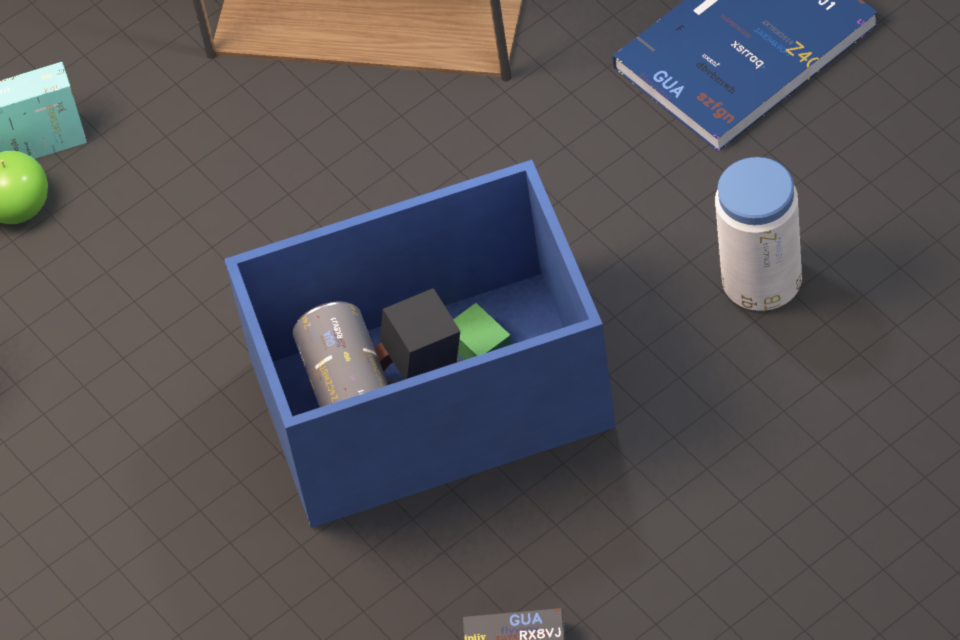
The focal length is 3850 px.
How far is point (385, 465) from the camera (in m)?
3.53
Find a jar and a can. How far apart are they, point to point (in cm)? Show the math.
Jar: at (758, 234), depth ≈ 355.4 cm
Can: at (337, 352), depth ≈ 352.9 cm
Difference in the image plane ≈ 40.2 cm
Depth difference = 355.4 − 352.9 = 2.5 cm
Straight-line distance = √(difference in the image plane² + depth difference²) = √(40.2² + 2.5²) = 40.3 cm
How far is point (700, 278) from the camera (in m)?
3.69
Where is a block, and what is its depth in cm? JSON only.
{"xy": [479, 333], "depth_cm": 363.4}
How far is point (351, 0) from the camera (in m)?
3.92
